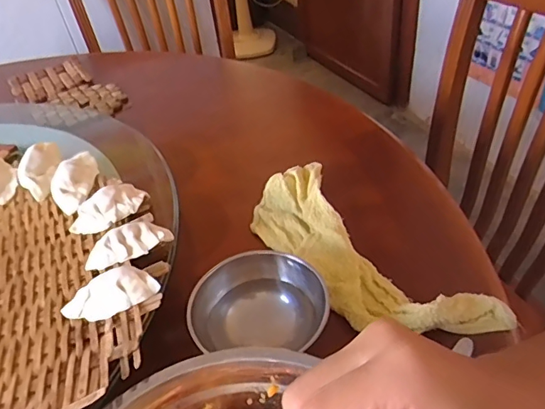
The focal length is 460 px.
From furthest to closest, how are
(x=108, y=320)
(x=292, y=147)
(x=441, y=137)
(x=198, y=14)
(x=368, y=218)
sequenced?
(x=198, y=14), (x=441, y=137), (x=292, y=147), (x=368, y=218), (x=108, y=320)

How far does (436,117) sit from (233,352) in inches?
28.56

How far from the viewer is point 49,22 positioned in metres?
1.22

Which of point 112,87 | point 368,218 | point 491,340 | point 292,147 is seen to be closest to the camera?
point 491,340

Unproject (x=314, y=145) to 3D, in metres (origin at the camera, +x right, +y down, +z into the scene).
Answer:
(0.057, -0.079, 0.618)

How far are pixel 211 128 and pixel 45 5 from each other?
0.82 meters

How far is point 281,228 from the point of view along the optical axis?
0.50 m

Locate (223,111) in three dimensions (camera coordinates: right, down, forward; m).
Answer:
(-0.077, -0.146, 0.721)

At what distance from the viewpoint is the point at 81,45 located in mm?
1269

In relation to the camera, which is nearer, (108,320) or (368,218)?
(108,320)

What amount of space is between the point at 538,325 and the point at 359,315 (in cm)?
59.0

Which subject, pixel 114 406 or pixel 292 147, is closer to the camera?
pixel 114 406

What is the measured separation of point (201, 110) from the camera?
733 millimetres

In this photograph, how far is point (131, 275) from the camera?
1.197 feet

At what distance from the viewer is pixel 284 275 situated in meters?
0.40

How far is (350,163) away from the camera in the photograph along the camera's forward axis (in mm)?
585

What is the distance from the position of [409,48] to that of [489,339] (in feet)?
5.89

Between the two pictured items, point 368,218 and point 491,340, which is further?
point 368,218

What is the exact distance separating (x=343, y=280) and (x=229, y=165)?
253mm

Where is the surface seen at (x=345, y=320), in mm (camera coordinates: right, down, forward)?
(65, 103, 411)

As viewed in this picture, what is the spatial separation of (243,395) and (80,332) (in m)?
0.13

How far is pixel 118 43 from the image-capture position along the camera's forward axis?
1.26m

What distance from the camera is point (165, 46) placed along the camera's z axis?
4.285 ft
